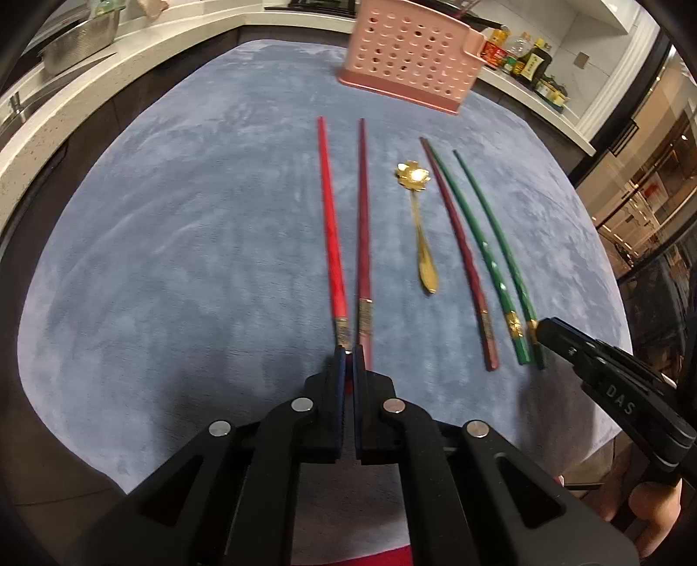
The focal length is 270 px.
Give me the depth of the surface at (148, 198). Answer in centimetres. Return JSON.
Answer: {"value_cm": 14.8}
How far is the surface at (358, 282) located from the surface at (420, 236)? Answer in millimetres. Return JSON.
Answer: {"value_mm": 62}
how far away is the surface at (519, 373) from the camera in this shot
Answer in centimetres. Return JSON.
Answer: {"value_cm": 15.2}
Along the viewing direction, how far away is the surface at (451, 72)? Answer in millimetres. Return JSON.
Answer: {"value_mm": 260}
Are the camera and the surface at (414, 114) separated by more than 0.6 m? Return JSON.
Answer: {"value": false}
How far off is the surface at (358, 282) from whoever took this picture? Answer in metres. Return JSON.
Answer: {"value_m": 0.156}
